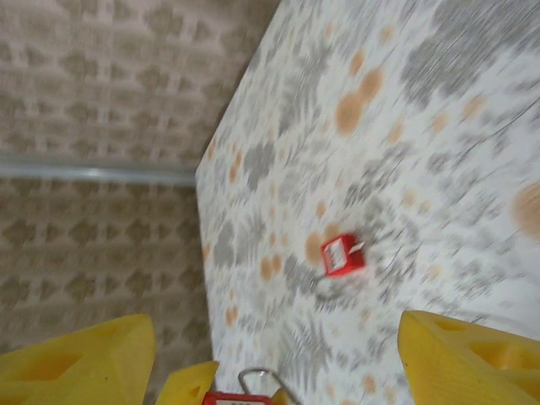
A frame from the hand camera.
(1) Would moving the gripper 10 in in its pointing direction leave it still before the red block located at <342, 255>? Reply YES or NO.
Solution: NO.
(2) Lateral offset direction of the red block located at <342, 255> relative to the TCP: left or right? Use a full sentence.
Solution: With respect to the fingers, the red block located at <342, 255> is located on the right.
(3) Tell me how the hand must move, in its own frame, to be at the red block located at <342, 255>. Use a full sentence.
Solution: Move the gripper 2.9 in to the right, 4.9 in down and 8.7 in forward.
